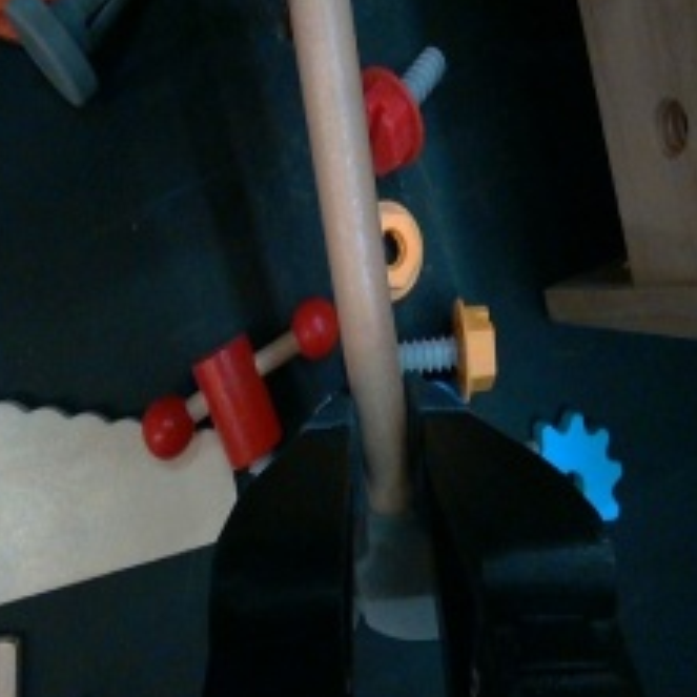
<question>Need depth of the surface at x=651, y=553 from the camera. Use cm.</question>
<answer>25.8 cm</answer>
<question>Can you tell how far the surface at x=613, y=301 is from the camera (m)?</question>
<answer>0.187 m</answer>
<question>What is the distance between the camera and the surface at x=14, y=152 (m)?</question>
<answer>0.217 m</answer>
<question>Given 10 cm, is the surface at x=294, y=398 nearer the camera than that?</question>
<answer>No</answer>
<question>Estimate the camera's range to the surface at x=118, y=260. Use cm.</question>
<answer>22.3 cm</answer>
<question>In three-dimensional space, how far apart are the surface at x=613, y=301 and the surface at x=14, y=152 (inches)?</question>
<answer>10.0 in</answer>
